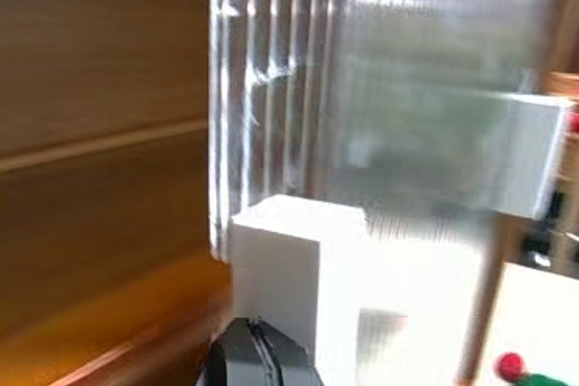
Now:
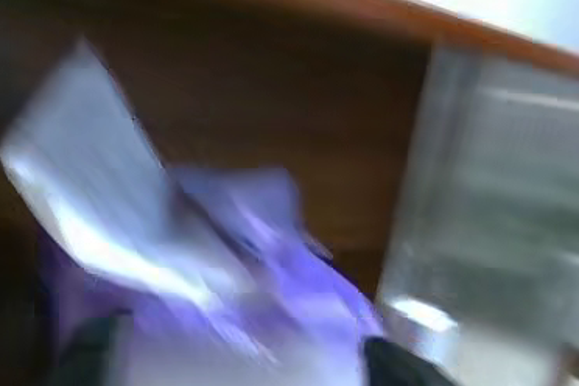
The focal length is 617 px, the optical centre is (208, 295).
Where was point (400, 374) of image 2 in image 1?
on the gripper
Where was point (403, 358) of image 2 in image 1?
on the gripper
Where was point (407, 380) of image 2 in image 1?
on the gripper
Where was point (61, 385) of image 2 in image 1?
on the gripper
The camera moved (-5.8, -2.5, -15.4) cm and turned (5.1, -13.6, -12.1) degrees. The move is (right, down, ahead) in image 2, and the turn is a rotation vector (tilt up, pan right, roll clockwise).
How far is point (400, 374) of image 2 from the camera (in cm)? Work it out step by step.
Match in image 1: it moves with the camera, so can't triangulate
Depth: about 10.1 cm
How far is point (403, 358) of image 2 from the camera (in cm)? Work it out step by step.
Match in image 1: it moves with the camera, so can't triangulate
Depth: about 10.7 cm
